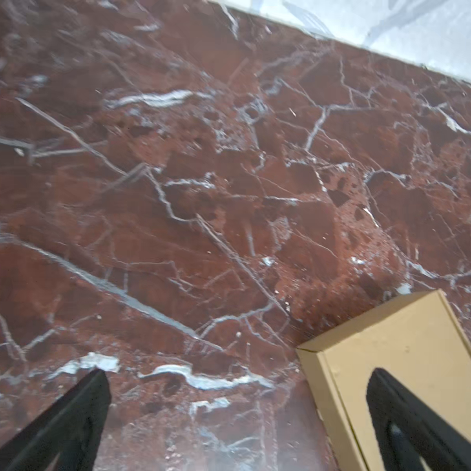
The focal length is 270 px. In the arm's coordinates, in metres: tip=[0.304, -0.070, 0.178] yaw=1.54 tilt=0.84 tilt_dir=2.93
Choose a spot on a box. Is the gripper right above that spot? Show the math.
Box: at (413, 367)
Where the gripper would land: (198, 358)
Gap right in the image ≈ 0.191 m
Gap up in the image ≈ -0.008 m
Image right, in the arm's axes = (cos(yaw), sin(yaw)) = (cos(1.54), sin(1.54)) = (0.031, 1.000)
Image up, in the arm's axes = (-sin(yaw), cos(yaw)) = (-1.000, 0.031)
Move = gap right × image right + gap up × image up = 0.191 × (0.031, 1.000) + (-0.008) × (-1.000, 0.031) = (0.014, 0.191) m
Goal = tip + move = (0.304, -0.070) + (0.014, 0.191) = (0.318, 0.121) m
Length of the move = √(0.014² + 0.191²) = 0.192 m
Lined up (within 0.02 m)? 0.192 ≥ 0.02, so no
